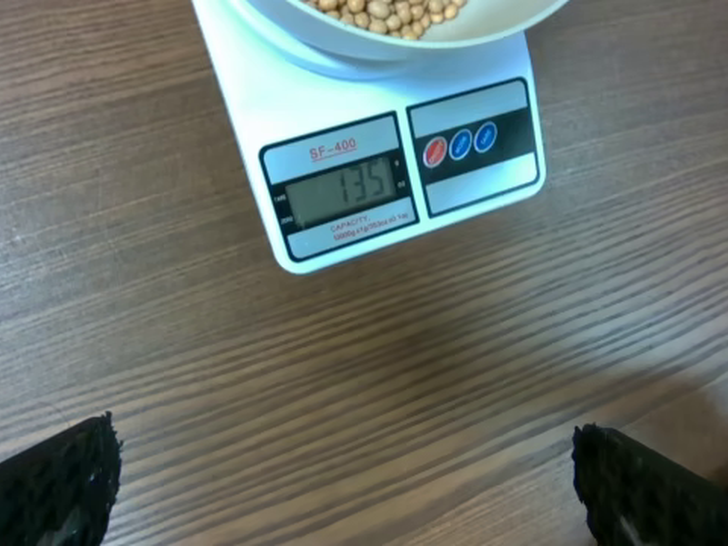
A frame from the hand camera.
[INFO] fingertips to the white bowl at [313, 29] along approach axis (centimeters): 10.1
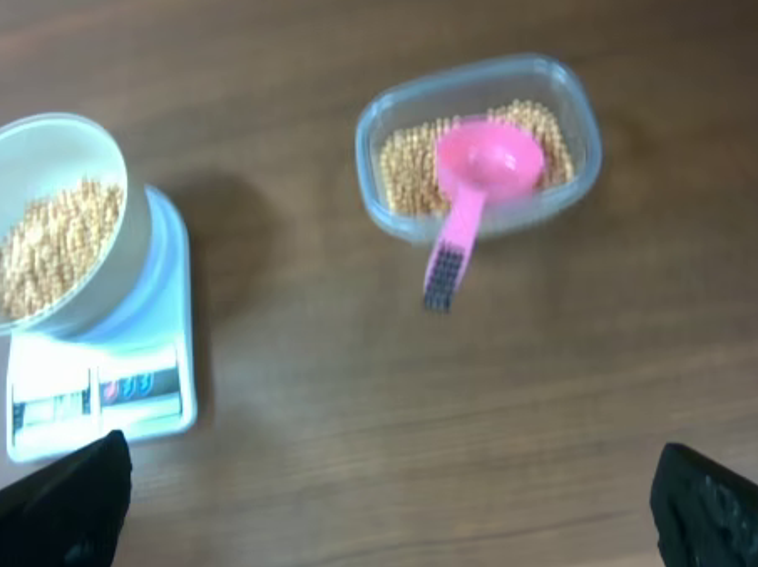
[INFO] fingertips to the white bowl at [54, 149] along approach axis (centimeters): 35.2
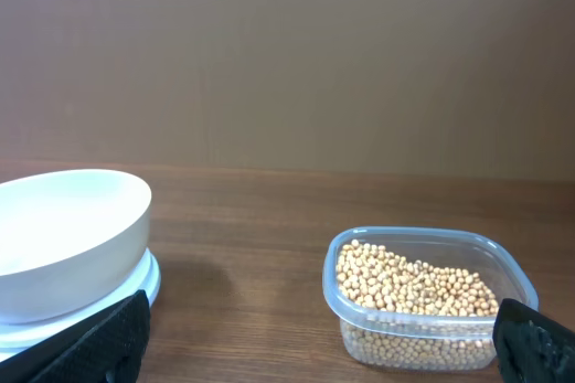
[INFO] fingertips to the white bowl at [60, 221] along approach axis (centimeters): 23.9
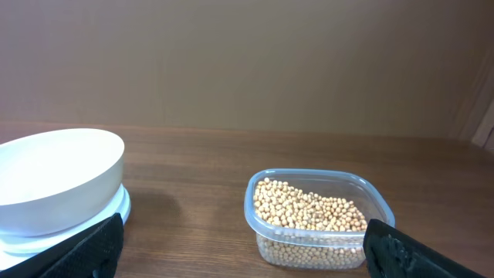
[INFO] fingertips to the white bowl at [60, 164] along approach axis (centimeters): 23.9
